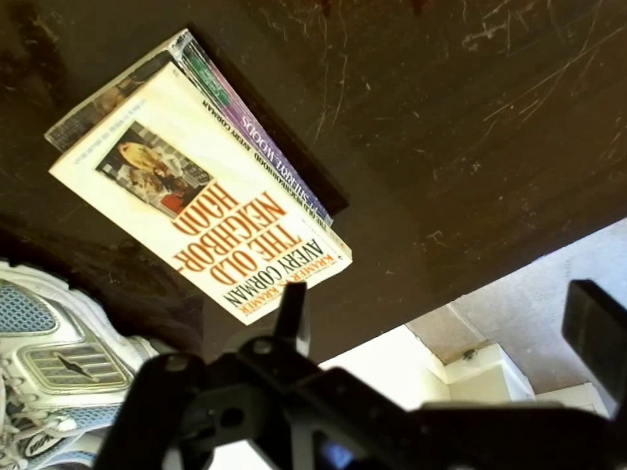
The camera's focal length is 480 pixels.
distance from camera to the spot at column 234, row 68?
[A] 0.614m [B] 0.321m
B
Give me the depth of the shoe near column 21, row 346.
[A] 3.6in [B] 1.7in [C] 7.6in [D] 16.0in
D
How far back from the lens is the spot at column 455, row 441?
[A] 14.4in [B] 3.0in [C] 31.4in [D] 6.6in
B
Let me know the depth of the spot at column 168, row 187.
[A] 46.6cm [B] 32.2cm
B
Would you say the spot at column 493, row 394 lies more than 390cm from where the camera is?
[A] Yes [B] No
B
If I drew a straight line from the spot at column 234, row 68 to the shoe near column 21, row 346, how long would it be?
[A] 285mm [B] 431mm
A
